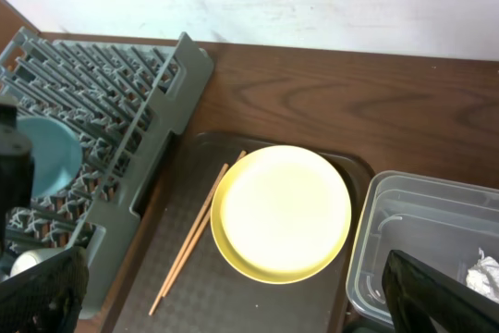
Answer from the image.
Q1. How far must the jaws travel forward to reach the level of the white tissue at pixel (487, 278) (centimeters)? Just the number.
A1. 15.0

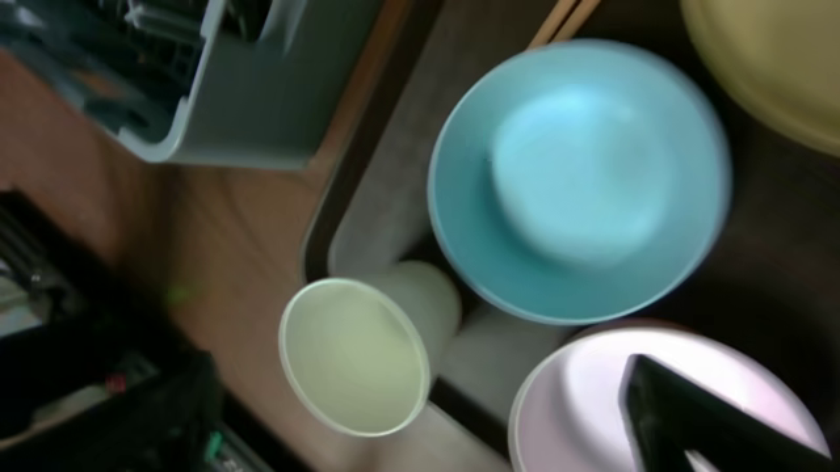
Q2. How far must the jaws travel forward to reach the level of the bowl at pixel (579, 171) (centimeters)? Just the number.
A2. 14.0

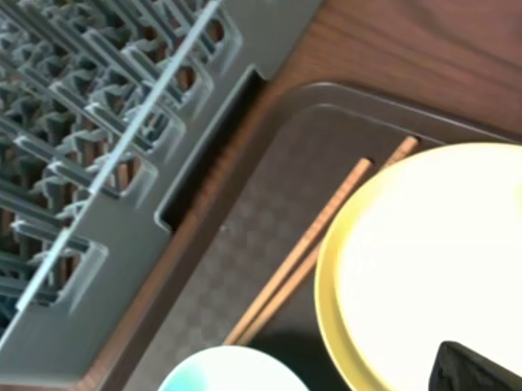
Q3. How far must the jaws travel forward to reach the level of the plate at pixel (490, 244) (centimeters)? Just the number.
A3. 17.8

